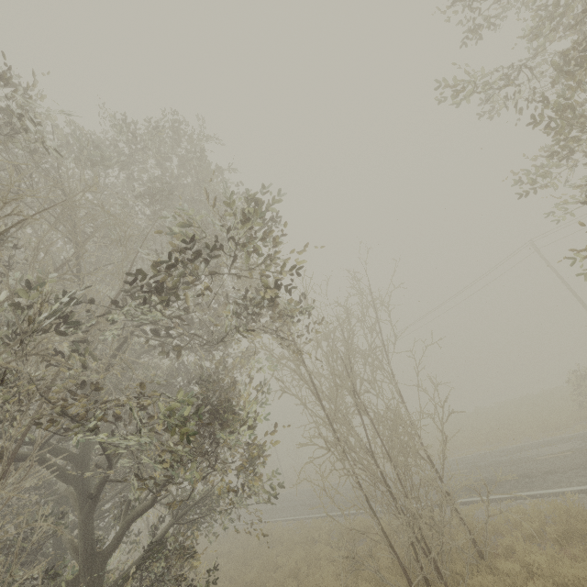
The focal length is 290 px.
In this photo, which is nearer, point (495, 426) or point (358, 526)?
point (358, 526)

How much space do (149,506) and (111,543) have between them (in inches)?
41.3

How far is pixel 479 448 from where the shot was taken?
67.9 ft

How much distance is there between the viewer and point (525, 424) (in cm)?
2089

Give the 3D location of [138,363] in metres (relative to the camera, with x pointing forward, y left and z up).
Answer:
(10.62, 5.63, -2.54)

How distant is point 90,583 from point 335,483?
24.3 meters

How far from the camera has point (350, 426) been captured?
1096 cm

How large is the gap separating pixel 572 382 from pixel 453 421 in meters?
18.7

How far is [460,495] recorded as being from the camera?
1381 centimetres

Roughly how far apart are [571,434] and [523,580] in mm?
12719

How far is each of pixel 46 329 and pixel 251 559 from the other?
1890cm

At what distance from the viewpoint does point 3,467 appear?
4582 millimetres

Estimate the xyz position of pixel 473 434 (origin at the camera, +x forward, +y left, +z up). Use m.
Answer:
(23.89, -14.67, -11.46)

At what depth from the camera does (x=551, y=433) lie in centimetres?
1756

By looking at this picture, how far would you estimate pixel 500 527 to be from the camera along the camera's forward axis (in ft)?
32.5

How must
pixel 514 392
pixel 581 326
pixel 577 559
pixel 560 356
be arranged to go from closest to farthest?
pixel 577 559 → pixel 514 392 → pixel 560 356 → pixel 581 326

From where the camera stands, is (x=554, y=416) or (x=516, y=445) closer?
(x=516, y=445)

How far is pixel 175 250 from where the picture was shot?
4.81 meters

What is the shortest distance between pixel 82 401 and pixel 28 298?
191cm

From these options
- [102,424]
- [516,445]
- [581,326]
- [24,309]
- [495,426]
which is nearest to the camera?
[24,309]

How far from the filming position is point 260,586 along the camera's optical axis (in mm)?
12805

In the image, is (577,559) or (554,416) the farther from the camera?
(554,416)
